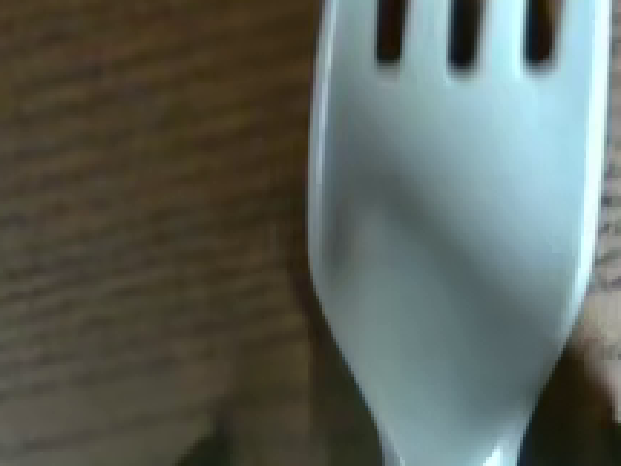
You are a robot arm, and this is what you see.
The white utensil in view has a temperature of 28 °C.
What's the depth to the white fork at (458, 231), in centimeters? Reply in plain English.
The depth is 8.5 centimetres.
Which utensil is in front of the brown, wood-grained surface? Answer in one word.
Fork
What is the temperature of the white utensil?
The white utensil's temperature is 28 °C.
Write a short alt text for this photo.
A close-up of a white fork against a brown wood-grained surface.
Does the surface at (415, 401) fall at a range of less than 3.6 centimetres from the camera?
no
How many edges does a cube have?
Twelve edges
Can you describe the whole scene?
A white, glossy fork is seen very close up, with its tines running off the top of the picture and its neck narrowing towards the bottom. Behind it is a brown surface with a streaky wood grain, darker at the upper left and lighter at the right edge. The picture is rather blurry.
